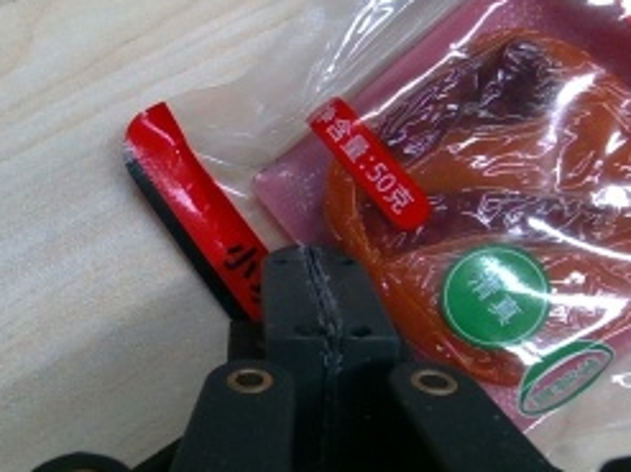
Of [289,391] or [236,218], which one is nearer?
[289,391]

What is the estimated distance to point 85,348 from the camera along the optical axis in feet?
0.34

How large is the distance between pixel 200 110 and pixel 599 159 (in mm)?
77

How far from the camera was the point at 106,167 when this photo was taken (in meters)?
0.12

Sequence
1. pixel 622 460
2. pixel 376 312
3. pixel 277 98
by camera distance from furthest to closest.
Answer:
pixel 277 98 → pixel 376 312 → pixel 622 460

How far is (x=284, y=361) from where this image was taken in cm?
7.8

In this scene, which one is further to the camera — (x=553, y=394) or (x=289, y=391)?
(x=553, y=394)

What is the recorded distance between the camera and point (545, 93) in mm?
99

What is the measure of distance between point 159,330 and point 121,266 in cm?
1.6

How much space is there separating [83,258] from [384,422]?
0.231 feet

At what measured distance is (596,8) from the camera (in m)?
0.11

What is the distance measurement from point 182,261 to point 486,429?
7.1 cm

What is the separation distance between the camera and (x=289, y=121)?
0.376 ft

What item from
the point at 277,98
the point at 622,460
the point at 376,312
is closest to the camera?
the point at 622,460

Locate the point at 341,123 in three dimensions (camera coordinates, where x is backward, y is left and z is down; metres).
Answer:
(-0.099, -0.004, -0.020)

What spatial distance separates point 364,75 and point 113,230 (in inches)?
2.47

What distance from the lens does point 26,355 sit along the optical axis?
102 millimetres

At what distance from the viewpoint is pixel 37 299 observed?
10.6cm

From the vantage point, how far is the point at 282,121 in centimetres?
11.4

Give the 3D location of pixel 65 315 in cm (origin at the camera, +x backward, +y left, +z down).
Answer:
(-10.6, 5.0, 1.6)

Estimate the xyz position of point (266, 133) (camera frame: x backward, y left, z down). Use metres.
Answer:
(-0.112, 0.010, -0.021)

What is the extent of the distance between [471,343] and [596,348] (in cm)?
2.1

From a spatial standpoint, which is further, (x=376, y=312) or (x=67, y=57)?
(x=67, y=57)
